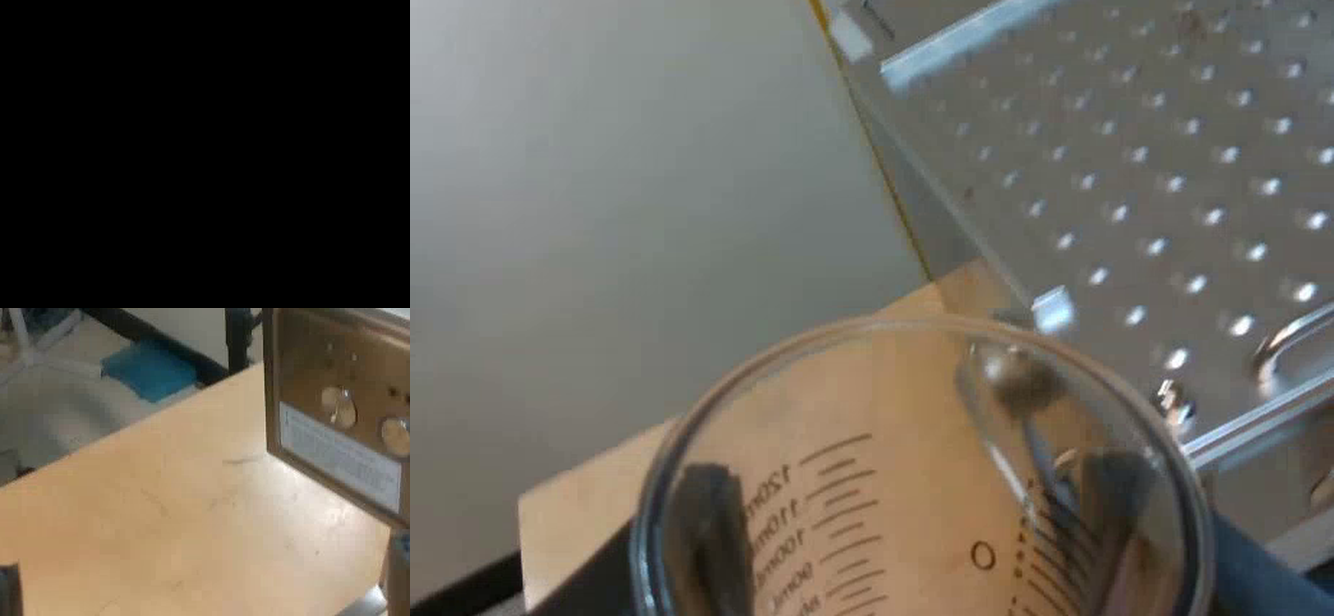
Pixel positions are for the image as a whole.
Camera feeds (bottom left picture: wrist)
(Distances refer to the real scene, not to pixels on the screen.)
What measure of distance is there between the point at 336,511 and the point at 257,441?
12.8cm

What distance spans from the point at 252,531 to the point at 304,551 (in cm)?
5.0

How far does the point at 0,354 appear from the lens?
8.613 ft

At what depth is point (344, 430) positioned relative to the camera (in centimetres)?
32.3

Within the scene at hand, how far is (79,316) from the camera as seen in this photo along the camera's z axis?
9.457 ft

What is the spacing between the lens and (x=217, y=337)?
7.359 feet

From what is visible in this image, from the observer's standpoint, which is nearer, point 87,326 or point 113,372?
point 113,372

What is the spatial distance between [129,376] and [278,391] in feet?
7.04

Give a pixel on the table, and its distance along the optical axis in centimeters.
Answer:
[156,532], 67.9 centimeters

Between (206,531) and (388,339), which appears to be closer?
(388,339)

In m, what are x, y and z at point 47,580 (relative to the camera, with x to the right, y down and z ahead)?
(-0.128, 0.097, 0.641)

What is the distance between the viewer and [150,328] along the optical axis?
8.313 feet

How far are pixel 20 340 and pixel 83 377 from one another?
9.90 inches

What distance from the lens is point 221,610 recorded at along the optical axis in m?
0.60

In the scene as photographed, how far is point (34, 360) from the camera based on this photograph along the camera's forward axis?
8.533ft

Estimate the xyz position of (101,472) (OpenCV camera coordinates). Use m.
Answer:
(-0.100, 0.010, 0.754)

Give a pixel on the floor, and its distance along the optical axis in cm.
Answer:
(60, 406), 239.3 cm

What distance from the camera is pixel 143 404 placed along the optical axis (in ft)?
7.76

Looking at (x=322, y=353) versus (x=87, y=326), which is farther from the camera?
(x=87, y=326)
